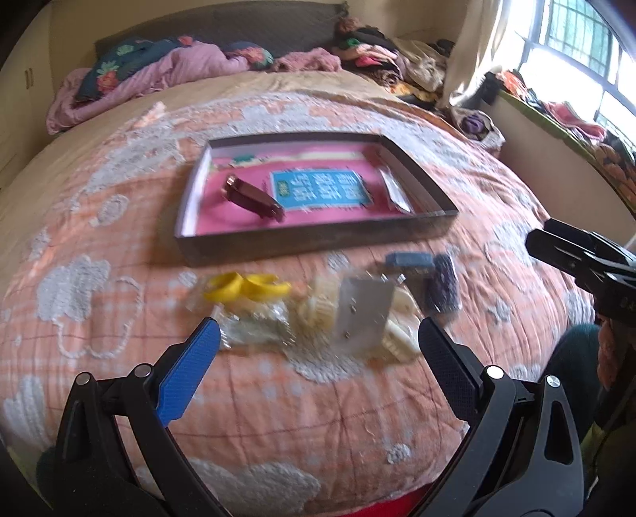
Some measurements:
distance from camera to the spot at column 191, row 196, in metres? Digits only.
0.248
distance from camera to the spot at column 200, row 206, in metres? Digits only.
0.273
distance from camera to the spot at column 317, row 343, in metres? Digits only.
0.188
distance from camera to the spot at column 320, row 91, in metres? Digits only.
0.668
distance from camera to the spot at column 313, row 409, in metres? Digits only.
0.153
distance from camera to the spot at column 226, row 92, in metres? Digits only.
0.717
